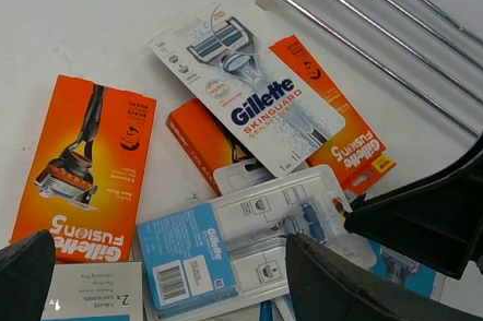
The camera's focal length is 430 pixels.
Nudging the orange box at (86, 171) so it sits nearer the image's vertical centre line means moving it which way, right or left?
Answer:
right
Were the photo printed and hung upside down on a wall, which of the Gillette pack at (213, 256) or the white Gillette Skinguard card at (269, 108) would be seen nearer the floor?
Answer:
the white Gillette Skinguard card
